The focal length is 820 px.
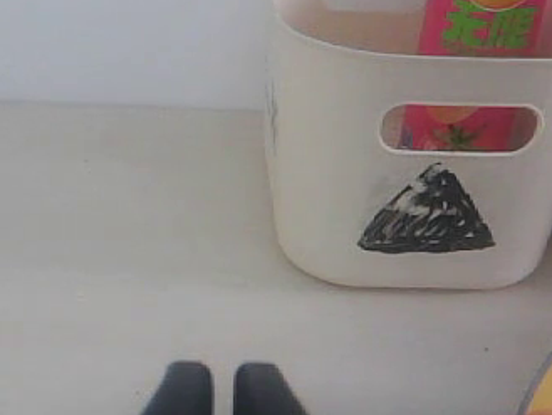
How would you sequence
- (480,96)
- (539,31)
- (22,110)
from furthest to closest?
(22,110)
(539,31)
(480,96)

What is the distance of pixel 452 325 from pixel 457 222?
0.053 meters

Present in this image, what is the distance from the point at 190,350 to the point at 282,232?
102 millimetres

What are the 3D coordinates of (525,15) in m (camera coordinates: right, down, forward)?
(0.138, -0.106, 0.472)

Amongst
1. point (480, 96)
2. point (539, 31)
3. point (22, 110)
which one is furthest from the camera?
point (22, 110)

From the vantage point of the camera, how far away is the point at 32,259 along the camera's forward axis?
45.5cm

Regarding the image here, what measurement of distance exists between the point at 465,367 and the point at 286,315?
0.303ft

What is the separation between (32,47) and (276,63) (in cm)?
27.0

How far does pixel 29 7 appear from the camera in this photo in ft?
1.987

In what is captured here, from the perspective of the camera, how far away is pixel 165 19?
617 mm

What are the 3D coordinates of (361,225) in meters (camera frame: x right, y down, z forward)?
(0.045, 0.010, 0.433)

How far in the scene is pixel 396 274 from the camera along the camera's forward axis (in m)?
0.453

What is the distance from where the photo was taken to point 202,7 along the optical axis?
2.016 feet

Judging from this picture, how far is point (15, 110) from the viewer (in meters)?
0.629

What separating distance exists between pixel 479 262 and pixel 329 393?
0.124m

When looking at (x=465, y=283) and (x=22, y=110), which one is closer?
(x=465, y=283)

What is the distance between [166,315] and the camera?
16.56 inches

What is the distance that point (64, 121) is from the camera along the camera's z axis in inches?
24.31

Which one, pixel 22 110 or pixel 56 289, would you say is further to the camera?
pixel 22 110

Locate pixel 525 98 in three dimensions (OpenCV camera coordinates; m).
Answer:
(0.116, -0.050, 0.393)

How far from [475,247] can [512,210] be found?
0.028 metres

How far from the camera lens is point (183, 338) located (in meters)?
0.406

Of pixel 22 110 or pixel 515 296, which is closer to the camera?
pixel 515 296
